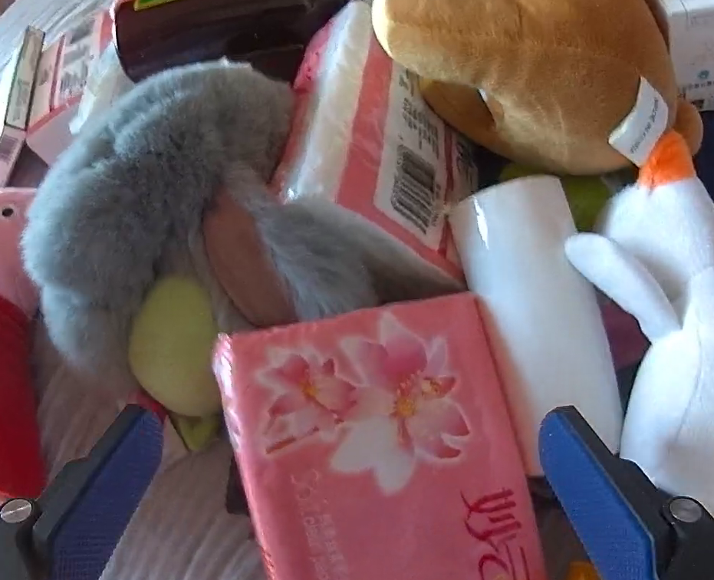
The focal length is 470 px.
Query: Can you tell how far the brown bear plush located at [537, 3] is from the camera?
Result: Roughly 5.0in from the viewpoint.
Query: Can you tell how far the white goose plush located at [699, 363] is from the camera?
Result: Roughly 4.8in from the viewpoint.
Query: Can you tell how far the pink tissue pack located at [383, 477] is from the camera?
Result: Roughly 5.3in from the viewpoint.
Query: Can you tell how far the spot at pixel [243, 401] is from the camera?
Result: Roughly 5.1in from the viewpoint.
Query: Can you tell how far the spot at pixel [589, 275] is from the camera?
Result: Roughly 6.0in from the viewpoint.
